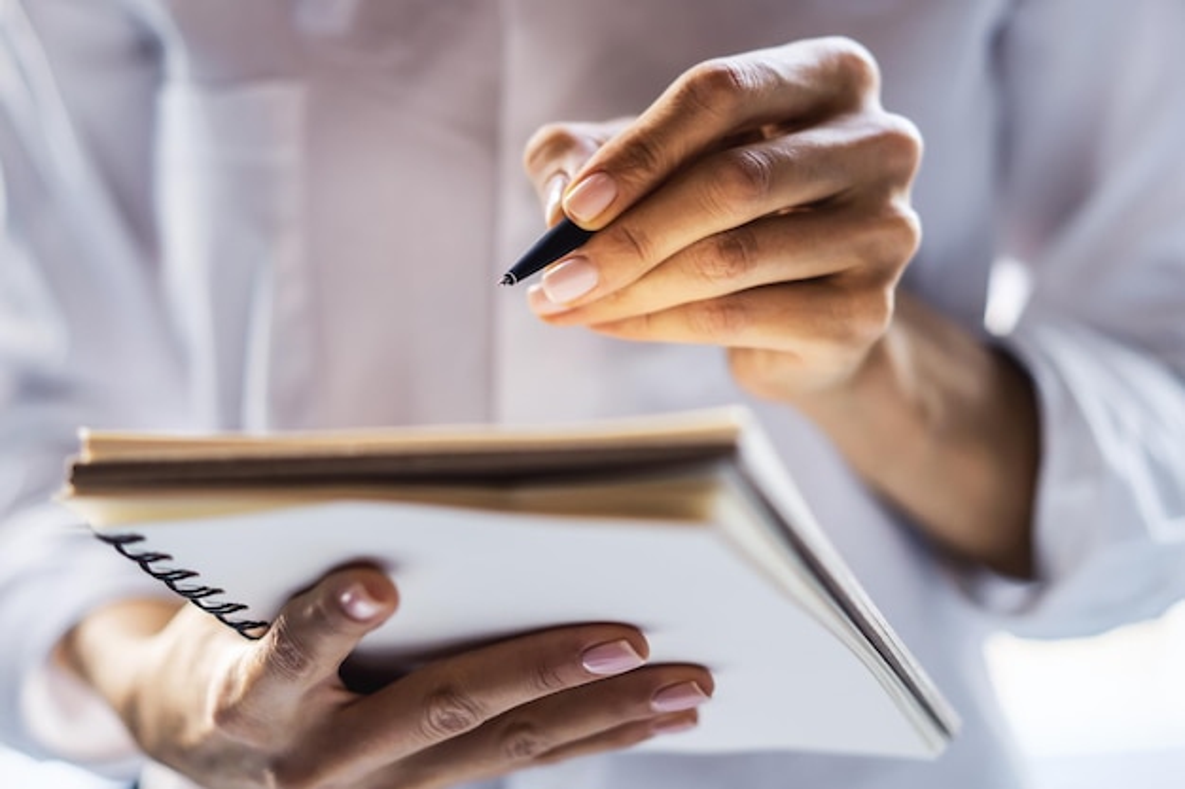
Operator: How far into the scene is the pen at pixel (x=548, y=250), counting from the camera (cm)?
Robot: 44.9 cm
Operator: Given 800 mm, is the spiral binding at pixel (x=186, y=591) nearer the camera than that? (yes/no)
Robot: yes
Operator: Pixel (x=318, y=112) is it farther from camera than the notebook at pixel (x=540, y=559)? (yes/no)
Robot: yes
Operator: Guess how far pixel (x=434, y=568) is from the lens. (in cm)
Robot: 39.9 cm
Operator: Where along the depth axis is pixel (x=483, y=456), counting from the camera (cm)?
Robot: 35.8 cm
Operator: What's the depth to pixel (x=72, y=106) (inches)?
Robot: 25.2 in
